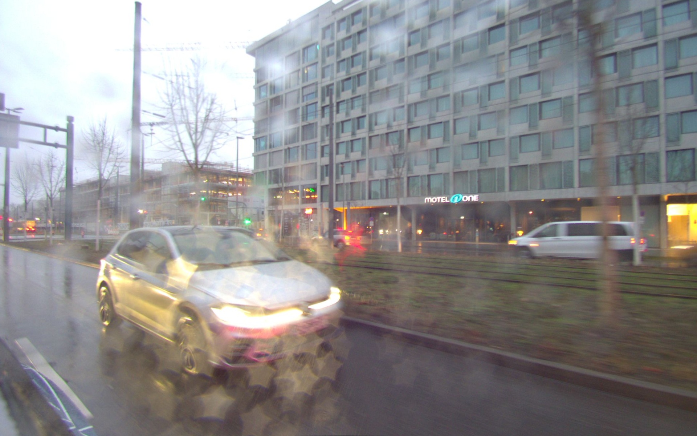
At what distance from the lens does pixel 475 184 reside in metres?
37.5

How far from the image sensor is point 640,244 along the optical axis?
12.7 m

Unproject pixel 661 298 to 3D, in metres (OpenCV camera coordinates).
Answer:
(5.43, 1.36, 6.18)

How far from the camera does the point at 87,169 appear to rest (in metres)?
18.1

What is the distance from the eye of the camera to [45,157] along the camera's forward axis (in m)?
23.8

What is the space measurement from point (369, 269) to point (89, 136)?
1542cm

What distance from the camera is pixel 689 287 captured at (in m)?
7.52

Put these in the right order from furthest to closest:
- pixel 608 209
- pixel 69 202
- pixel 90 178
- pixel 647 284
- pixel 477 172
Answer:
pixel 477 172 → pixel 608 209 → pixel 69 202 → pixel 90 178 → pixel 647 284

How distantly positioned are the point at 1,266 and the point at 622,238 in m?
75.9

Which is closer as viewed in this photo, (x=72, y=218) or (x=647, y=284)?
(x=647, y=284)

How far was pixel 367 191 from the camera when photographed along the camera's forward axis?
46589 millimetres

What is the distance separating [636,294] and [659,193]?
93.8 feet

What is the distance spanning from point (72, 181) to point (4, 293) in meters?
15.6

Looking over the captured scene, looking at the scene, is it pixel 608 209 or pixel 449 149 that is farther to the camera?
pixel 449 149

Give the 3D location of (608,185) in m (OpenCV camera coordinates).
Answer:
(22.08, -2.53, 30.11)

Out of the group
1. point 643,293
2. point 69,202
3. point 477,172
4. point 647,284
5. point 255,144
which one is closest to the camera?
point 643,293

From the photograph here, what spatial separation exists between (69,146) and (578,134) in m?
38.0

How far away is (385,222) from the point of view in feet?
156

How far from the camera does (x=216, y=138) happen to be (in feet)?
36.8

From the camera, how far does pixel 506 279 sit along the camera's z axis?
8.89 m

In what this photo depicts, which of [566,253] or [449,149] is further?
[449,149]

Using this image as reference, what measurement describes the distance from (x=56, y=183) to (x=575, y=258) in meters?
30.8

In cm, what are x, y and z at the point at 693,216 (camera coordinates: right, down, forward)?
(5855, -2, 6047)
